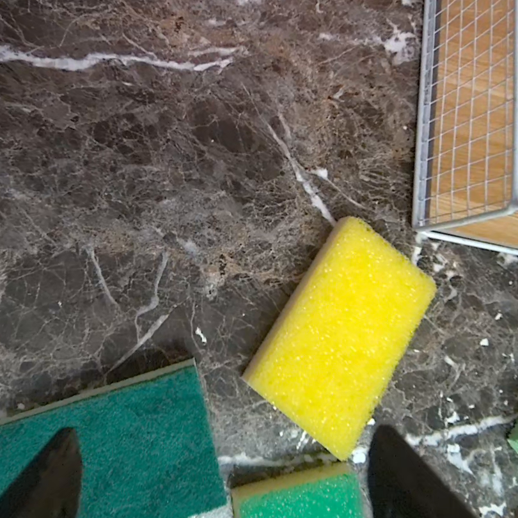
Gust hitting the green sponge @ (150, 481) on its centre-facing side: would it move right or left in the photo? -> left
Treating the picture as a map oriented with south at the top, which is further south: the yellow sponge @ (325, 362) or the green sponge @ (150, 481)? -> the yellow sponge
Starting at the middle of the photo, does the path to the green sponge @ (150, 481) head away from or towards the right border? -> away from
